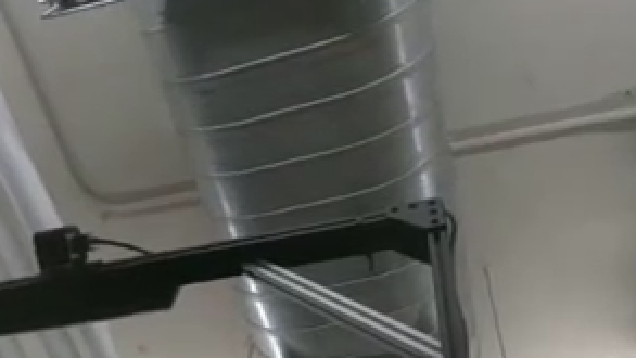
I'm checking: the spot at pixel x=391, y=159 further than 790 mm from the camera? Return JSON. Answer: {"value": true}
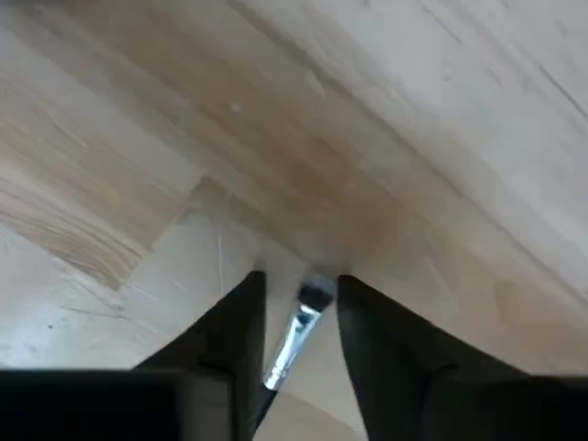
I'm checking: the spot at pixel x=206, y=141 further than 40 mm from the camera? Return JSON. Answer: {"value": true}
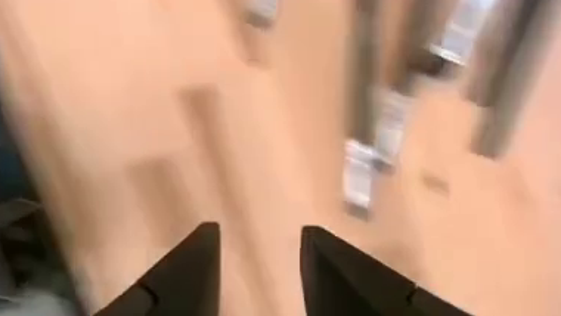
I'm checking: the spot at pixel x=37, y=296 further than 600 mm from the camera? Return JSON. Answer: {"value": false}
